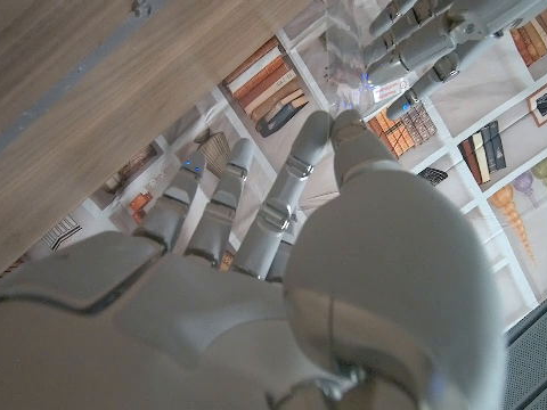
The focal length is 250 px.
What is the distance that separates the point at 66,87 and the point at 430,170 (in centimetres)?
64.6

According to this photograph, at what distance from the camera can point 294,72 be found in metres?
0.54

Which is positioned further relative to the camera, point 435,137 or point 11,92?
point 435,137

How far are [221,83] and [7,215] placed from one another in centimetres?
40.2

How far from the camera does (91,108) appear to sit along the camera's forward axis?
304 millimetres

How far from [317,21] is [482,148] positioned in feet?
1.48

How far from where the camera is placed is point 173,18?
28.4 cm

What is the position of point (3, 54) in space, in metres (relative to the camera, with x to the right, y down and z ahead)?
(-0.198, -0.102, 0.189)

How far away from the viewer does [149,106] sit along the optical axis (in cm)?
39.6

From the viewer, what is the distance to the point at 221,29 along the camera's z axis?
1.203ft

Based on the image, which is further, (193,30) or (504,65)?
(504,65)

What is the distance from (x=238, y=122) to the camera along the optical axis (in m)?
0.54

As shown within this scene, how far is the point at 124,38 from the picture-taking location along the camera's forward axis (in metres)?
0.26

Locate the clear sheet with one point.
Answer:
(345, 51)

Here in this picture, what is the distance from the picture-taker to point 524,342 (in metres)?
1.11

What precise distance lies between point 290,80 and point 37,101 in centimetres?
42.2

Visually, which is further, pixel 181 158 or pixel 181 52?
pixel 181 158

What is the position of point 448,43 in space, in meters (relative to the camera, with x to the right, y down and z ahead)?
(0.106, -0.090, 0.157)
